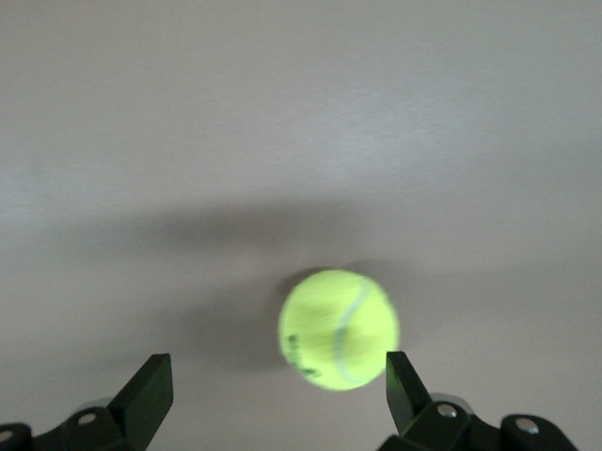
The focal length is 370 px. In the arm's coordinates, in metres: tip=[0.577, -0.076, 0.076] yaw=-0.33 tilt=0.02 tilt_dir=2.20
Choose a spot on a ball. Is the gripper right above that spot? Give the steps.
Ball: at (340, 329)
Spot straight below the gripper: (284, 328)
Offset right in the picture ≈ 0.029 m
Offset up in the picture ≈ 0.004 m
Picture right, in the arm's axes = (cos(yaw), sin(yaw)) = (cos(-0.33), sin(-0.33)) = (0.946, -0.324)
Picture up, in the arm's axes = (-sin(yaw), cos(yaw)) = (0.324, 0.946)
Move = offset right × picture right + offset up × picture up = 0.029 × (0.946, -0.324) + 0.004 × (0.324, 0.946) = (0.029, -0.006) m
Target = tip + move = (0.577, -0.076) + (0.029, -0.006) = (0.606, -0.082) m
Length of the move = √(0.029² + (-0.006)²) = 0.030 m
Lined up (within 0.02 m)? 0.030 ≥ 0.02, so no
